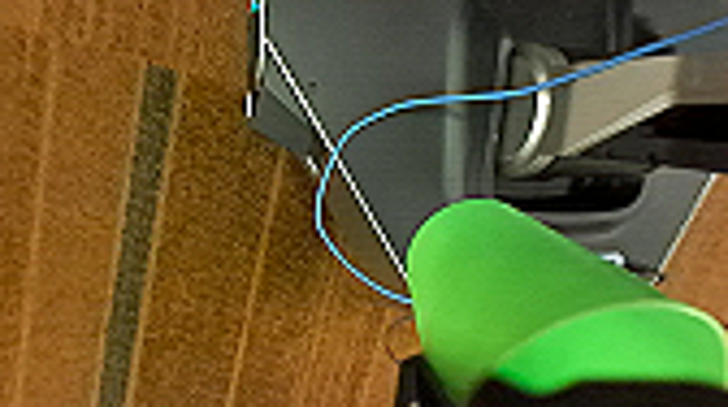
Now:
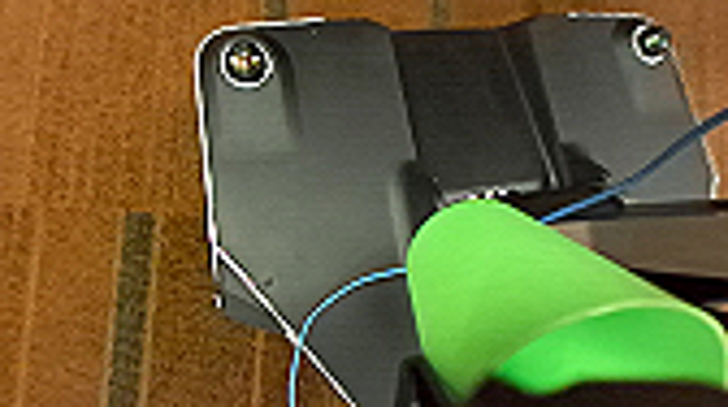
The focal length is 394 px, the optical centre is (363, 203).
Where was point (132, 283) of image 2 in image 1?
[149, 140]
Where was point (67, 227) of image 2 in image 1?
[84, 67]
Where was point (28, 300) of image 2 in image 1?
[42, 137]
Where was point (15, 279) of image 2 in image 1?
[29, 114]
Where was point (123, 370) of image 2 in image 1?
[136, 224]
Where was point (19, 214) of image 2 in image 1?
[32, 42]
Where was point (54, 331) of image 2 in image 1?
[71, 172]
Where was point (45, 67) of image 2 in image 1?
out of view
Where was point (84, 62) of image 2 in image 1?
out of view
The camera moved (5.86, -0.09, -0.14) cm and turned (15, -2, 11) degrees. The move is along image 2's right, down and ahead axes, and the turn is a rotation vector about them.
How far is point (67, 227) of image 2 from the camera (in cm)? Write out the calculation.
In image 1: (84, 67)
Lens distortion: small
Without the rotation = (84, 67) rotated by (-15, 2, -11) degrees = (104, 227)
Disparity in x = 104 − 67 = 37 px
Pixels from centre = 104 − 363 = -259 px
Depth = (focal length × move right − pixels from centre × move ahead) ÷ disparity = (394 × 5.86 − (-259) × (-0.14)) ÷ 37 = (2308.84 − 36.26) ÷ 37 = 2272.58 ÷ 37 = 61.4 cm
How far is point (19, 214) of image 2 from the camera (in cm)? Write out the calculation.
In image 1: (32, 42)
Lens distortion: small
Without the rotation = (32, 42) rotated by (-15, 2, -11) degrees = (56, 214)
Disparity in x = 56 − 19 = 37 px
Pixels from centre = 56 − 363 = -307 px
Depth = (focal length × move right − pixels from centre × move ahead) ÷ disparity = (394 × 5.86 − (-307) × (-0.14)) ÷ 37 = (2308.84 − 42.98) ÷ 37 = 2265.86 ÷ 37 = 61.2 cm
